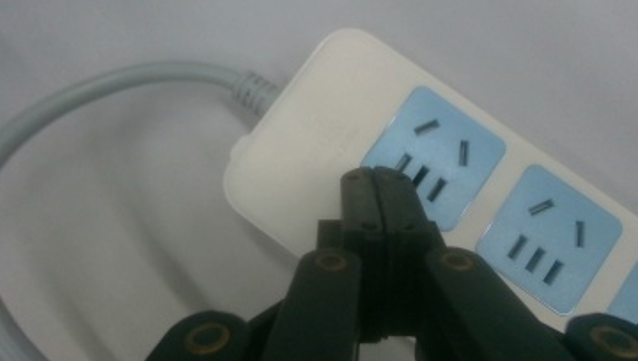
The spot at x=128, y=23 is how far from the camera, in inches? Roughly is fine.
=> 6in
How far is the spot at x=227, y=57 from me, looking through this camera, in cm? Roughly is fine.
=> 15cm
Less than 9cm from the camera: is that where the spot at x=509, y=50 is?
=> Nope
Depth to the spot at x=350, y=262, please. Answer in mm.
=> 71mm
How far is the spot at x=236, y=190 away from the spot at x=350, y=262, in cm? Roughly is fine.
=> 6cm
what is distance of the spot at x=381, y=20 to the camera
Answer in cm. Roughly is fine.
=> 15cm
